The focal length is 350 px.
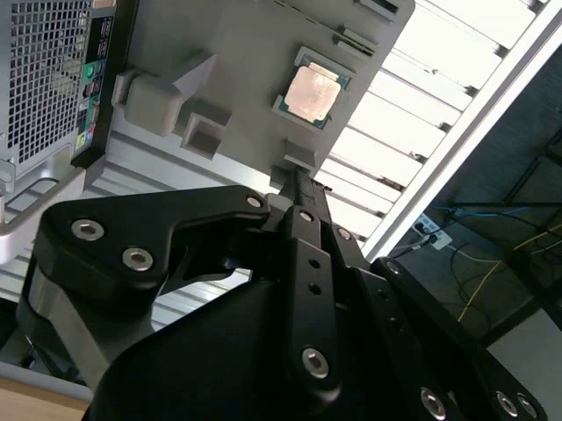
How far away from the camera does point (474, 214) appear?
50.65 inches

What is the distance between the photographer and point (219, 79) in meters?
0.332

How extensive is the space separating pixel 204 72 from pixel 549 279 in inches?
69.90

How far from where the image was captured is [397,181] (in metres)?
0.389

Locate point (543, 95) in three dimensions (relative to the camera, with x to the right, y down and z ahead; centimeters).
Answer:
(85.8, -37.0, 111.9)

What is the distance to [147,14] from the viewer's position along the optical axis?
30.4 cm

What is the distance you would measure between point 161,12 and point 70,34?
0.087 m

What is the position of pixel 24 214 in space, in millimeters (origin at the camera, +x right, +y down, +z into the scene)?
(-194, 4, 261)

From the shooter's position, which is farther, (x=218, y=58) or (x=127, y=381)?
(x=218, y=58)

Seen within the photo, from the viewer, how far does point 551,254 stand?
1.427m

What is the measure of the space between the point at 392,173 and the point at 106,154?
318 millimetres

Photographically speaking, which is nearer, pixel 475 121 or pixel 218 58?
pixel 218 58

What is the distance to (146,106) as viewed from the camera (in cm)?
20.8

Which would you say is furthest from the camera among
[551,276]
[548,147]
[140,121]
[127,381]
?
[551,276]

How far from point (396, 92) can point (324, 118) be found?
76 mm

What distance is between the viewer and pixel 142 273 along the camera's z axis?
0.069m

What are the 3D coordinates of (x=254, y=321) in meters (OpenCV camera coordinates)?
(-0.006, 0.025, 0.075)

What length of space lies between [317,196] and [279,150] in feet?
0.729

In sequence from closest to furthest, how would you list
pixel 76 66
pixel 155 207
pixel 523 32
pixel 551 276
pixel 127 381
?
pixel 127 381 → pixel 155 207 → pixel 76 66 → pixel 523 32 → pixel 551 276

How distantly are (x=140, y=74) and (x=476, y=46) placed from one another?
0.312 metres

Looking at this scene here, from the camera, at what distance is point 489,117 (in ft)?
1.130

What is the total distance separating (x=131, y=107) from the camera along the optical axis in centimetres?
20.8
